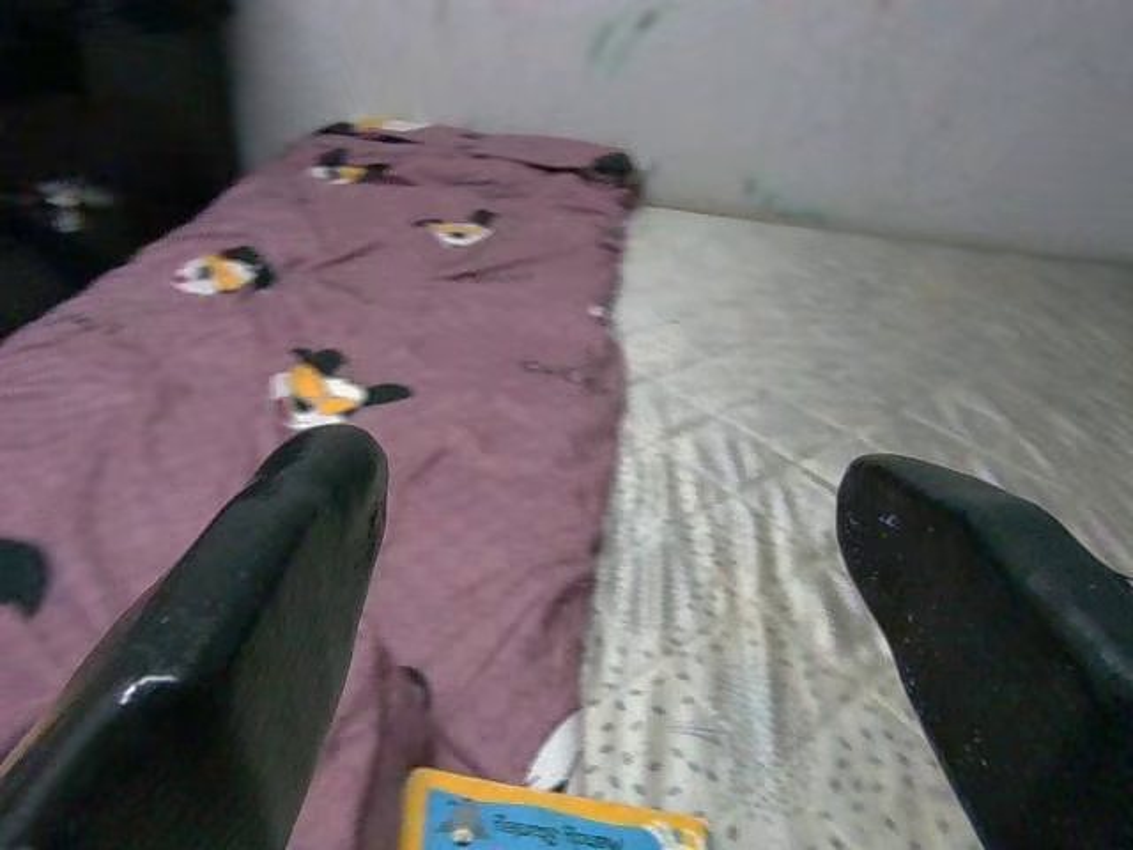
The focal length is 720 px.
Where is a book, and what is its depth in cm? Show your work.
Position in the image: (547, 819)
Endpoints: (404, 810), (655, 810)
Size in the image = 655 - 404 = 251 px
Actual size: about 12.9 cm
Depth = focal length * actual size / size in the image = 720 * 12.9 / 251 = 37.0 cm
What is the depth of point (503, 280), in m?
0.890
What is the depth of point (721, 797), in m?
0.397
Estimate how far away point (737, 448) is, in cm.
68.4
